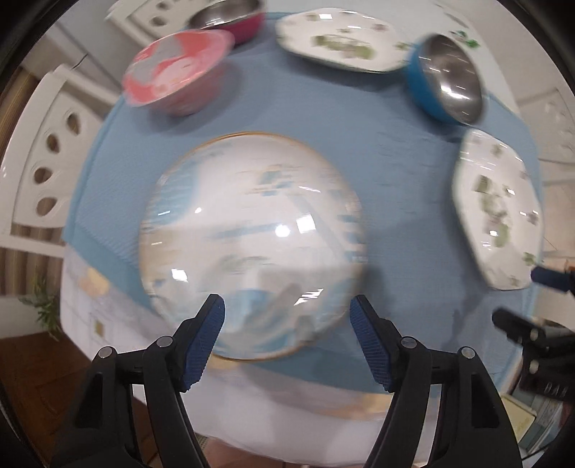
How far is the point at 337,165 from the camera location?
21.4cm

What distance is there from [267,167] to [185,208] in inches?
3.47

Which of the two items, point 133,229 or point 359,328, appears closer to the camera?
point 359,328

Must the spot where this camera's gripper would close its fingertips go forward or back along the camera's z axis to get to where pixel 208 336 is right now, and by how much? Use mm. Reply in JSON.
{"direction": "back", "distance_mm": 43}

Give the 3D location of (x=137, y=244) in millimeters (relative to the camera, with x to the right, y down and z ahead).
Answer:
(-177, 3, 222)

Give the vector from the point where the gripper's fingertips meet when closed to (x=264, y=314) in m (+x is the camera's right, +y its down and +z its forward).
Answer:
(-0.019, 0.028, 0.055)

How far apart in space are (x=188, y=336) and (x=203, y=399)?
0.188 metres

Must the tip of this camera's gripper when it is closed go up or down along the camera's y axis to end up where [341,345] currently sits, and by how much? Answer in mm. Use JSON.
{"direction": "down", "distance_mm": 62}

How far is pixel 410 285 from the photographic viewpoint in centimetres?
19.1

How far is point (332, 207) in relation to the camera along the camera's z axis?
0.652 feet

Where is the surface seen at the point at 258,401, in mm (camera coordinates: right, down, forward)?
(-28, 165, 186)

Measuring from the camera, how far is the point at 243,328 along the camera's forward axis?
0.184m

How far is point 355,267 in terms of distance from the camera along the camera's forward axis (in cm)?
18.6

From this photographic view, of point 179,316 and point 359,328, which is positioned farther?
point 179,316

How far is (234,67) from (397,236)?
0.323 m

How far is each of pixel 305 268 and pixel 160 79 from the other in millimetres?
316

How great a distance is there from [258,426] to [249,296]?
15.7cm

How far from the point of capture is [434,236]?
195 mm

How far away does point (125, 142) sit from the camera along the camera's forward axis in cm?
24.5

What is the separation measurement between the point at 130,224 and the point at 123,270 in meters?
0.058

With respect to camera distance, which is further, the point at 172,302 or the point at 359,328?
the point at 172,302

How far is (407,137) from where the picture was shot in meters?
0.213

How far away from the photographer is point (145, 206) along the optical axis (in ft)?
0.749

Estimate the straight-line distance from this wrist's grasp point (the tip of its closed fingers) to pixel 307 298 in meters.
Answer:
0.060

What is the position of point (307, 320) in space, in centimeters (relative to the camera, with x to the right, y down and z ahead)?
(1.9, 6.7, 18.1)
